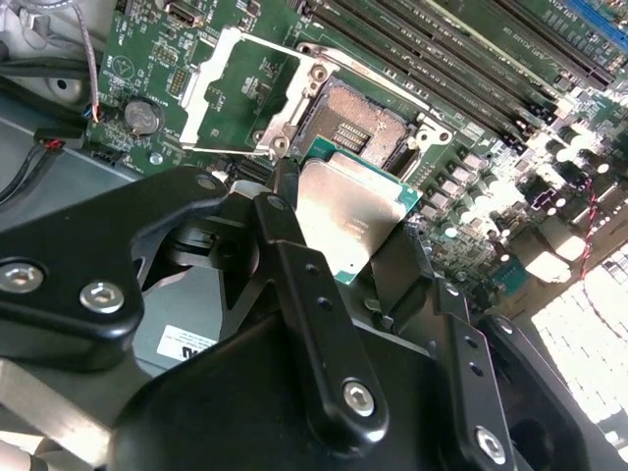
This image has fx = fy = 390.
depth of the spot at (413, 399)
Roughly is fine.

8 cm.

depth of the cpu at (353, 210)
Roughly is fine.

15 cm.

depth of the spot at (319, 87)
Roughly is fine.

21 cm.

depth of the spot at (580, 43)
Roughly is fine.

20 cm.

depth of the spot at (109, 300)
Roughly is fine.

6 cm.

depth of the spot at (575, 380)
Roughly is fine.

22 cm.

